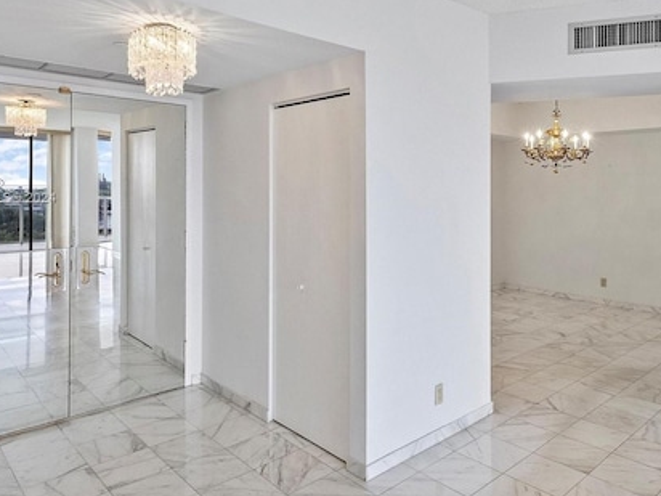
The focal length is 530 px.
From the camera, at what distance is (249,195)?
3.77 metres

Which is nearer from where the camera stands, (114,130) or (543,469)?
(543,469)

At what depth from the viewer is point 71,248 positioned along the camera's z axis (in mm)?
3868

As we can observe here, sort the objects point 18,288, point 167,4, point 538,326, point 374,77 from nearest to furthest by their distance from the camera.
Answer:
point 167,4 → point 374,77 → point 18,288 → point 538,326

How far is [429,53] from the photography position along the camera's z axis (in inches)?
122

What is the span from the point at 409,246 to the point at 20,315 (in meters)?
2.63

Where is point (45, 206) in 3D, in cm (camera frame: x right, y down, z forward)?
(-191, -30, 370)

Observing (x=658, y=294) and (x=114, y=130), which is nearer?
(x=114, y=130)

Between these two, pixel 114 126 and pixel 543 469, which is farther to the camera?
pixel 114 126

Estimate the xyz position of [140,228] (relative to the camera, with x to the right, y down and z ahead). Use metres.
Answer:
(-1.50, -0.17, 4.31)

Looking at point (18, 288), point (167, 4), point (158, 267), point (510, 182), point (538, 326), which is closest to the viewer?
point (167, 4)

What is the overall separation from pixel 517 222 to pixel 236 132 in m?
5.74

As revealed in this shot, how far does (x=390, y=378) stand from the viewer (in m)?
3.10

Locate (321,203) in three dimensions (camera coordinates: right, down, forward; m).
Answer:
(-0.05, -0.28, 3.23)

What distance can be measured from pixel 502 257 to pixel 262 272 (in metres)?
5.84

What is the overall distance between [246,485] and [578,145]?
241 inches

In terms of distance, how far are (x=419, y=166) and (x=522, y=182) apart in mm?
5574

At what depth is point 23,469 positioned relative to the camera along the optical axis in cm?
321

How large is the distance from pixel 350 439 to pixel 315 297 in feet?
2.73

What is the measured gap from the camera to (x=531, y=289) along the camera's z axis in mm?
8142

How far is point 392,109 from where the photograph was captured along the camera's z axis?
9.61 feet

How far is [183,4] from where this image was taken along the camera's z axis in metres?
2.12

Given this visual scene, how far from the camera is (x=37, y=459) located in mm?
3304
